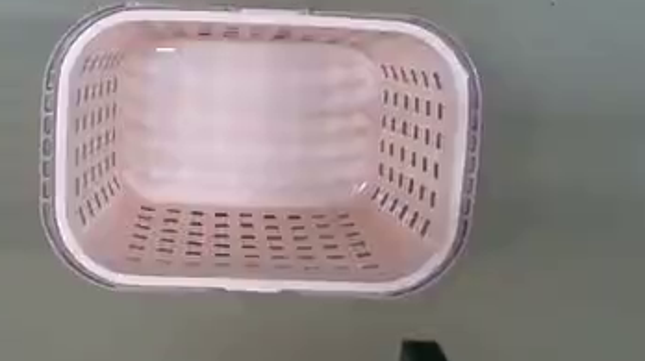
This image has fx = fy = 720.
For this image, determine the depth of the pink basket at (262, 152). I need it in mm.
Maybe 667 mm.

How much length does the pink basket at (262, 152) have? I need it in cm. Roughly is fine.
30 cm.

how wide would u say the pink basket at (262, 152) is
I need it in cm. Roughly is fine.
Close to 20 cm.

